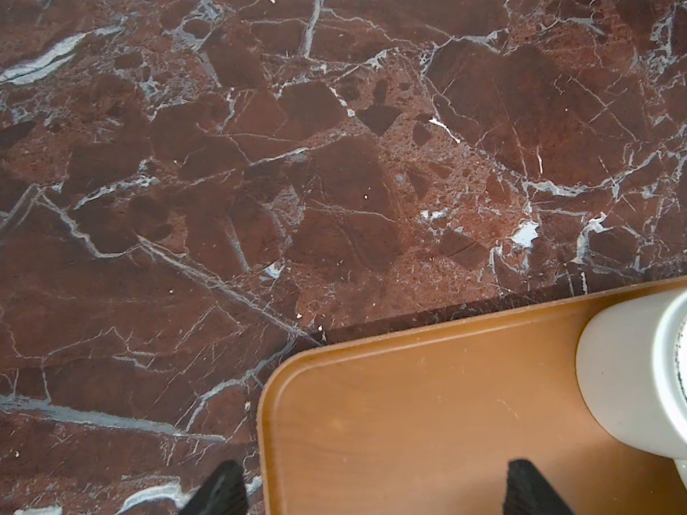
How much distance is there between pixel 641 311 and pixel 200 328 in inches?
10.16

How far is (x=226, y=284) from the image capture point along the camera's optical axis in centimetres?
29.8

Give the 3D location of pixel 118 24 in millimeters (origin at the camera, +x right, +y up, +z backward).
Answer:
(-168, 166, -341)

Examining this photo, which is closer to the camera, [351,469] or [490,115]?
[351,469]

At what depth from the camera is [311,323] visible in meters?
0.29

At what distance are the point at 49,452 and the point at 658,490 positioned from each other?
1.187 feet

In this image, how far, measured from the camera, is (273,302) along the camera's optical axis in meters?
0.29

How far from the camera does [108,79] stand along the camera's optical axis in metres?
0.33

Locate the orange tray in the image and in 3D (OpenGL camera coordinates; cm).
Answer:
(362,442), at (1.3, -10.3, -27.3)

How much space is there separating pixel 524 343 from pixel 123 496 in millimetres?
254

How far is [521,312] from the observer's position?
0.913 ft

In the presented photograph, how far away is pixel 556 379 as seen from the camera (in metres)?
0.28

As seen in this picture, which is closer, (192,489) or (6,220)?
(192,489)

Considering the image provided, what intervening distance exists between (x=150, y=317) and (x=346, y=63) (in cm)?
21.5

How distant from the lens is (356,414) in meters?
0.28

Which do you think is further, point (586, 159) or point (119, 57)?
point (119, 57)

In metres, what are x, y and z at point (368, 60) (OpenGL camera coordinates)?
(0.020, 0.141, -0.331)

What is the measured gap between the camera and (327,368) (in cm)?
28.2
